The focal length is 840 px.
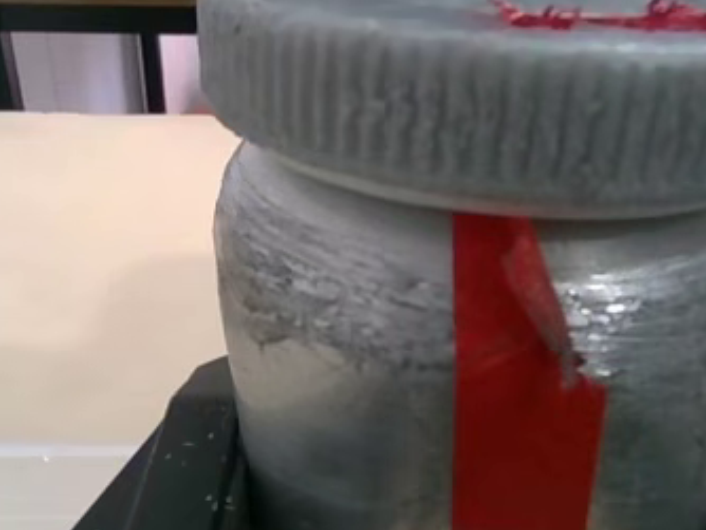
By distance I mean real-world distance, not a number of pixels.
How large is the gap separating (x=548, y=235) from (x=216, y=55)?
0.027 meters

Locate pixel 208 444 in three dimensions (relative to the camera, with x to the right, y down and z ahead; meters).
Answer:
(-0.012, 0.015, 0.070)

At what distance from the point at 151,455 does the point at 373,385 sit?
2.4 cm

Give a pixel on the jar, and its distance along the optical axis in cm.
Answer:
(497,446), 5.7 cm

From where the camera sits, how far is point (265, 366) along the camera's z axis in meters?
0.063

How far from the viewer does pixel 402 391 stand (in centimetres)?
5.7

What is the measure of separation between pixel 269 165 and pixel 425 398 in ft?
0.069

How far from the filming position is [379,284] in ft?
0.187

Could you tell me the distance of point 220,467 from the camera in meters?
0.068

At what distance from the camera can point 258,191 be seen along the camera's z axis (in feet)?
0.206

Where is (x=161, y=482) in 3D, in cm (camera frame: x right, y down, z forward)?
(-1.5, 1.8, 6.7)

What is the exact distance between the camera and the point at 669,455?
59mm

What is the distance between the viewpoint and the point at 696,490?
0.202 ft

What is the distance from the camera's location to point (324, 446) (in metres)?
0.061
